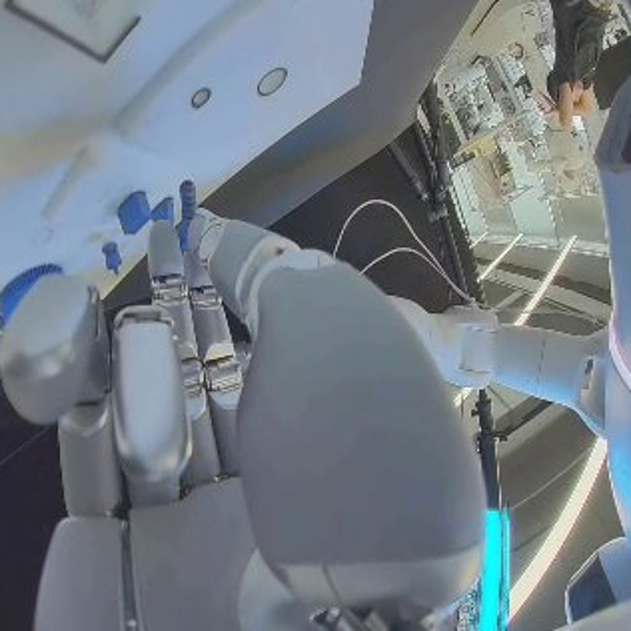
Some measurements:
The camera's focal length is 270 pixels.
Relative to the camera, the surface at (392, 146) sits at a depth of 67cm.
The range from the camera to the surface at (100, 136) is 9cm.
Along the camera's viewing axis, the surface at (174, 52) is 8cm out.
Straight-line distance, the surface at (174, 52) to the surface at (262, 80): 7cm.
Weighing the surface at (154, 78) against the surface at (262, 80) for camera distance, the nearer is the surface at (154, 78).
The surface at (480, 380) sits 42cm from the camera.
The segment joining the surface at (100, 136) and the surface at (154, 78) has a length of 4cm.
